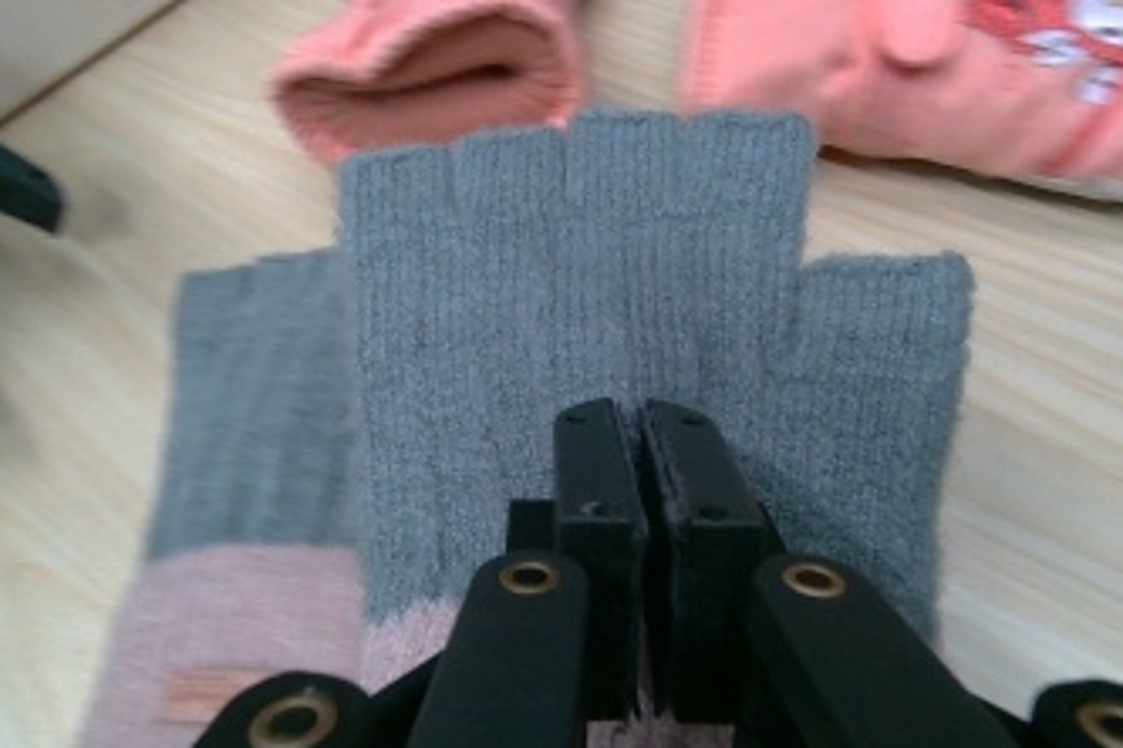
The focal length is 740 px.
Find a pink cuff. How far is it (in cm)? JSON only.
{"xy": [419, 72], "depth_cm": 21.6}
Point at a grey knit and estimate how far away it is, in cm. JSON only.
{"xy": [574, 261], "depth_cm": 12.9}
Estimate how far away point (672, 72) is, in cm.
25.4
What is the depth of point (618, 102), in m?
0.250
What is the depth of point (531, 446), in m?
0.116
